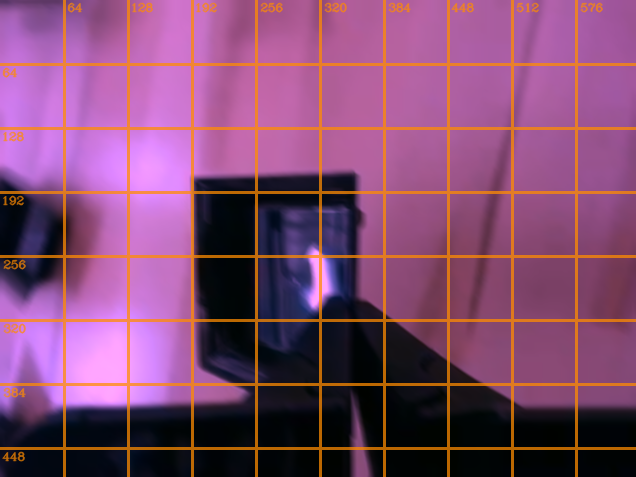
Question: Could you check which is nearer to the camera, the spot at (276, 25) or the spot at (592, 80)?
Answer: The spot at (592, 80)

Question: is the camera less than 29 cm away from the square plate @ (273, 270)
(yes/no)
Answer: Yes

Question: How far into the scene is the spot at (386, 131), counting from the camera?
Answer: Approx. 16.5 cm

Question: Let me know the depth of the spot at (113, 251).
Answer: Approx. 23.2 cm

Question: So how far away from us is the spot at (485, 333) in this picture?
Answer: Approx. 14.8 cm

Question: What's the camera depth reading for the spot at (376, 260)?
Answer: Approx. 16.6 cm

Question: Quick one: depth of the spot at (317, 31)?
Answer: Approx. 17.9 cm

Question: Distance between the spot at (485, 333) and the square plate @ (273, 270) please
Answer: Approx. 7.8 cm

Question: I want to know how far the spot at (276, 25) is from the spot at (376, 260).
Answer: Approx. 11.2 cm

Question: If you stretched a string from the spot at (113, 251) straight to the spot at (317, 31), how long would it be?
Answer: Approx. 15.5 cm

